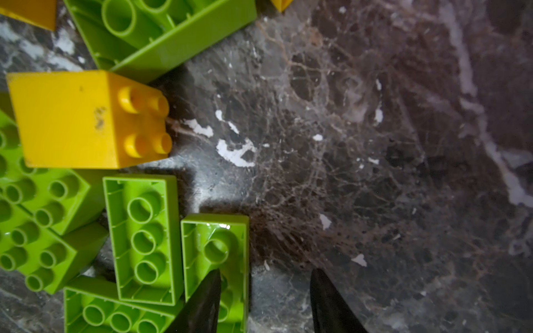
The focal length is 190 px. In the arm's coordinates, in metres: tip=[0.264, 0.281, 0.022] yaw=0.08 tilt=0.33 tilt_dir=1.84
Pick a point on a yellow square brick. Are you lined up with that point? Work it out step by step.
Yellow square brick: pixel (89, 117)
Spot straight below the gripper: (266, 264)
Error right in the picture ~ -0.062 m
Error up in the picture ~ 0.071 m
Picture right, in the arm's axes = (cos(yaw), sin(yaw)) = (cos(0.08), sin(0.08)) = (0.997, 0.080)
Picture up, in the arm's axes = (-sin(yaw), cos(yaw)) = (-0.080, 0.997)
Move = error right * picture right + error up * picture up = -0.062 * (0.997, 0.080) + 0.071 * (-0.080, 0.997) = (-0.067, 0.066) m
New position = tip + move = (0.264, 0.281) + (-0.067, 0.066) = (0.197, 0.347) m
Length of the move = sqrt((-0.067)**2 + 0.066**2) = 0.094 m
Lined up (within 0.02 m)? 0.094 >= 0.02, so no
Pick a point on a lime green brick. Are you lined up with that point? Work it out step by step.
Lime green brick: pixel (95, 311)
Spot straight below the gripper: (266, 264)
Error right in the picture ~ -0.101 m
Error up in the picture ~ -0.030 m
Picture right, in the arm's axes = (cos(yaw), sin(yaw)) = (cos(0.08), sin(0.08)) = (0.997, 0.080)
Picture up, in the arm's axes = (-sin(yaw), cos(yaw)) = (-0.080, 0.997)
Move = error right * picture right + error up * picture up = -0.101 * (0.997, 0.080) + (-0.030) * (-0.080, 0.997) = (-0.098, -0.038) m
New position = tip + move = (0.264, 0.281) + (-0.098, -0.038) = (0.166, 0.243) m
Length of the move = sqrt((-0.098)**2 + (-0.038)**2) = 0.105 m
Lined up (within 0.02 m)? 0.105 >= 0.02, so no
